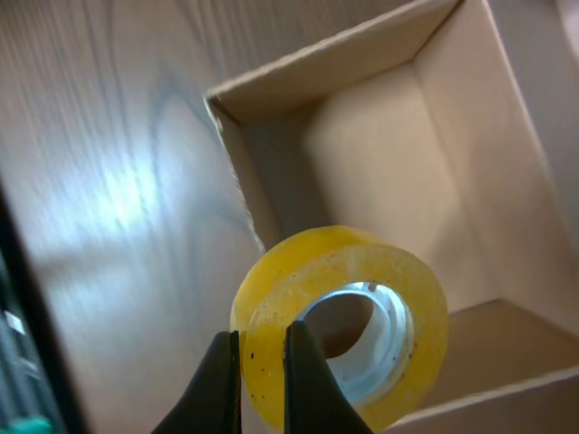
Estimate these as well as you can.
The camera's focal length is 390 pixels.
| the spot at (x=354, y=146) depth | 292 millimeters. |
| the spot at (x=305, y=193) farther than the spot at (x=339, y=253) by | 200 millimeters. |
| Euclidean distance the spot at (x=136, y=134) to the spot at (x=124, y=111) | 21 millimeters. |
